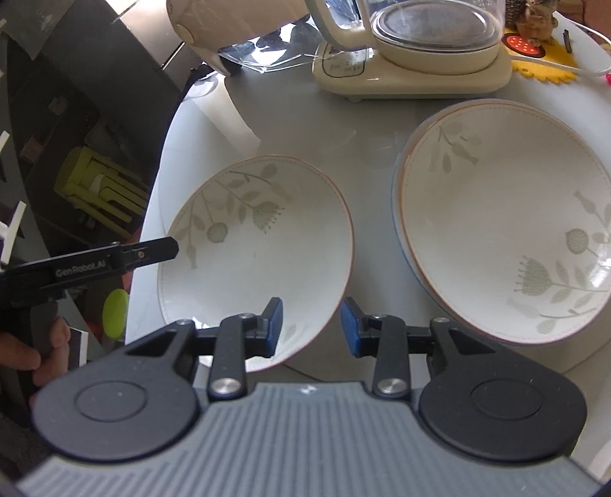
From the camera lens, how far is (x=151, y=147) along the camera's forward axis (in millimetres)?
1462

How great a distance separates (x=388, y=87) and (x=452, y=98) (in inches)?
2.73

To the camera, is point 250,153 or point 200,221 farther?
point 250,153

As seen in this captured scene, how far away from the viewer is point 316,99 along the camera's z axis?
0.309 m

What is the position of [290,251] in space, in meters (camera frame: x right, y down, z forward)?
(-0.017, 0.012, 0.240)

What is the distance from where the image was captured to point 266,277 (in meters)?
0.238

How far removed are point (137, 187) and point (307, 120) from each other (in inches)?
54.19

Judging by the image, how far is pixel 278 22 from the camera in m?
0.278

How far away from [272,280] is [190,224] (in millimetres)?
108

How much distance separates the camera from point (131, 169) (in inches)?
51.42

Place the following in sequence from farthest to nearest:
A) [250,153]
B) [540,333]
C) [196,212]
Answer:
[250,153] > [196,212] > [540,333]

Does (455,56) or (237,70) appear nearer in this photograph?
(455,56)

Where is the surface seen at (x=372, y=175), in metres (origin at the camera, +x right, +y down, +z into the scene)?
(0.055, -0.055, 0.242)

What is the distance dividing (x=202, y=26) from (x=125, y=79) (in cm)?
110.4

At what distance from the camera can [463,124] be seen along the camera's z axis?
182mm

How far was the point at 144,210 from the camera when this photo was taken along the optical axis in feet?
4.304

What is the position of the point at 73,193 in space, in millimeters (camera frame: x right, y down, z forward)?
(-1159, -216, 1012)

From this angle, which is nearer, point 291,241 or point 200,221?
point 291,241

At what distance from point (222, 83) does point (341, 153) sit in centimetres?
28.8

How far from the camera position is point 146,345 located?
0.233 ft

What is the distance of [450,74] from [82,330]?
167.0 centimetres

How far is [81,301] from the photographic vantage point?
1361 mm

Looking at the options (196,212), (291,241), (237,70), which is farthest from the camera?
(237,70)
